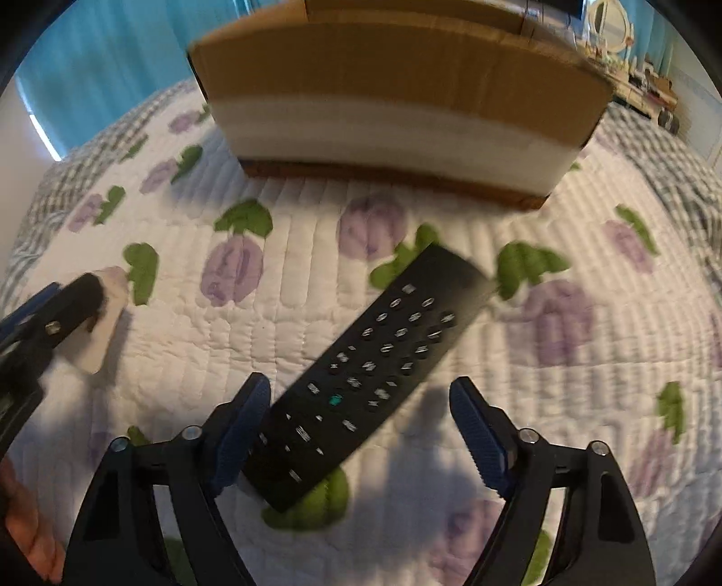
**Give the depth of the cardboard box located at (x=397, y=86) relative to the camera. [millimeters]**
95

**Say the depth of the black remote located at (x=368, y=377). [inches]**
4.5

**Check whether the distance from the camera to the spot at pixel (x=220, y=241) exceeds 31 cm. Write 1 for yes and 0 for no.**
0

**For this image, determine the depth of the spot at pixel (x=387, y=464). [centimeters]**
11.5

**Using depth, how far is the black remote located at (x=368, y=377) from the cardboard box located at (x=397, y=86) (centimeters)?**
13.0

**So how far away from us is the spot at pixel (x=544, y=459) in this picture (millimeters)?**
57

